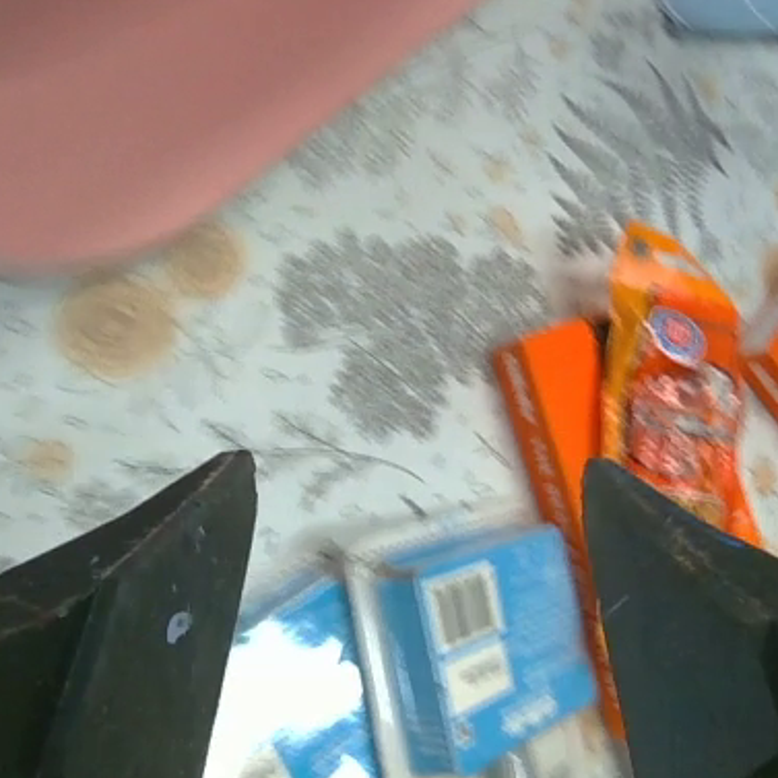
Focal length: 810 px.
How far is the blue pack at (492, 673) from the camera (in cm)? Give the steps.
Actual size ≈ 7.3 cm
Opposite edges: (463, 539), (509, 749)
Apparent size = √((509 − 463)² + (749 − 539)²) = 215 px
Depth = focal length × actual size / apparent size = 810 × 7.3 / 215 = 27.5 cm
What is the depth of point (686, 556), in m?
0.095
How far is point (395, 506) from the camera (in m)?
0.318
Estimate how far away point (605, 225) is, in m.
0.403
